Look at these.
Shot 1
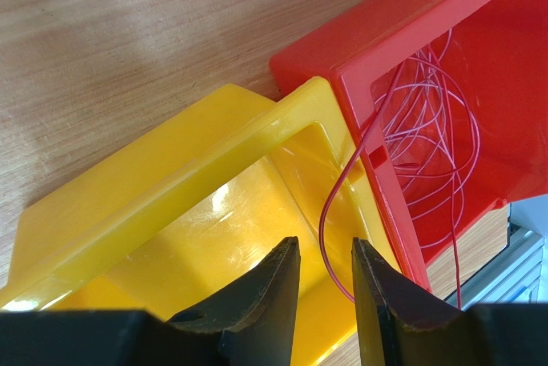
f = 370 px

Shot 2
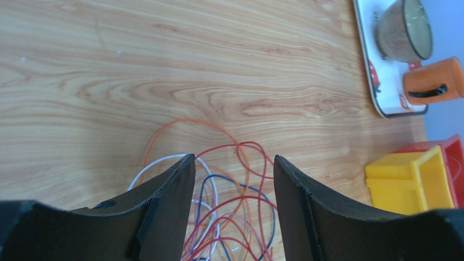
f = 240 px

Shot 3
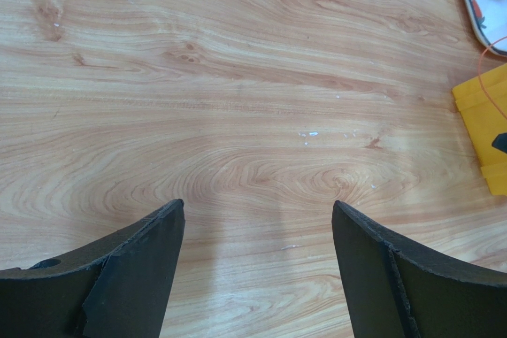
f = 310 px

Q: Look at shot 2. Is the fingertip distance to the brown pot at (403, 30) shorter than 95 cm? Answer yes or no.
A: Yes
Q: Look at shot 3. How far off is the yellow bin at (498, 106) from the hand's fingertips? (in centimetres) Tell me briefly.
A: Around 35.7 cm to the yellow bin at (498, 106).
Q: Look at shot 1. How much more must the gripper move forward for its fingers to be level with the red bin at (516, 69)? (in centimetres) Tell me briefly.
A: Approx. 9.2 cm.
